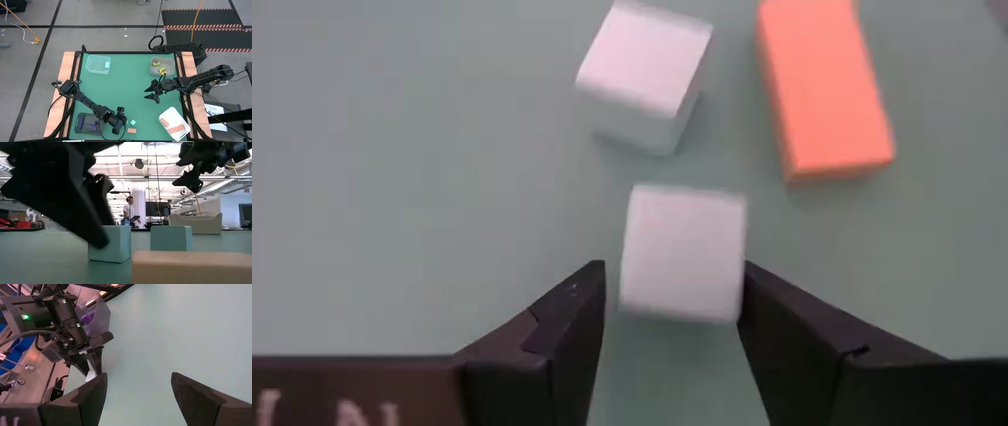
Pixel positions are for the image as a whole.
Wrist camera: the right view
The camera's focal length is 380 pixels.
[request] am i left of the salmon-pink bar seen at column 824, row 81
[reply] yes
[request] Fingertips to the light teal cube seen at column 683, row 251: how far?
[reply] Estimated at 1.8 centimeters.
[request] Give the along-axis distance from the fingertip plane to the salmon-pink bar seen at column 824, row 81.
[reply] I'd say 3.0 centimeters.
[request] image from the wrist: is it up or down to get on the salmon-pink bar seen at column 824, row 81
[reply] Up in the wrist-cam view.
